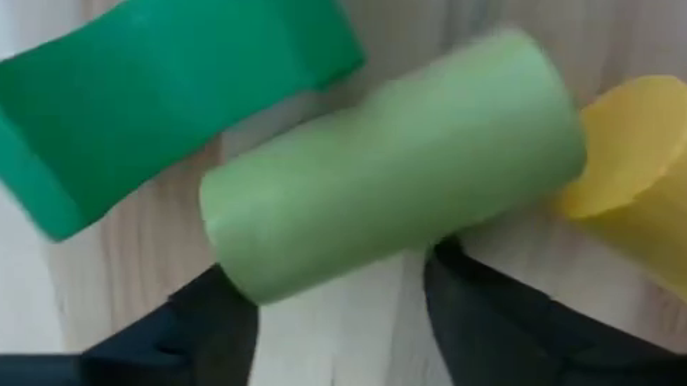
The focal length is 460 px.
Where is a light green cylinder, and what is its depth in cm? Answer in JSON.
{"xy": [458, 145], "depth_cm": 7.4}
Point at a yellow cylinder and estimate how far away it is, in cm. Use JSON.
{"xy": [655, 197], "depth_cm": 7.2}
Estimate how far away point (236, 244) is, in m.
0.08
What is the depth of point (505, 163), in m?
0.07
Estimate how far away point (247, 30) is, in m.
0.07
